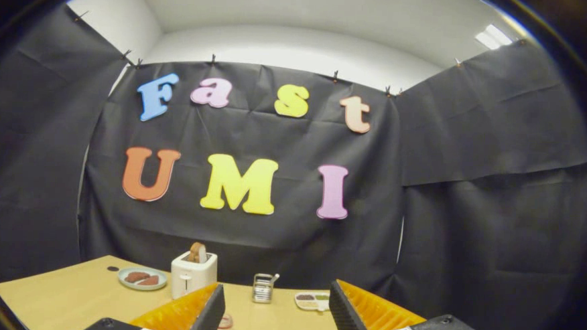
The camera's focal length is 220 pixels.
Would you say the small metal rack at 263,287 lies more than 0.4 m from where the camera is?
Yep.
What is the distance between the camera and the little tray at 312,300 in m?
0.655
Camera-to-plate at 143,278 range in m?
0.567
Which one is closer up, the white toaster at 193,272 or point 312,124?
white toaster at 193,272
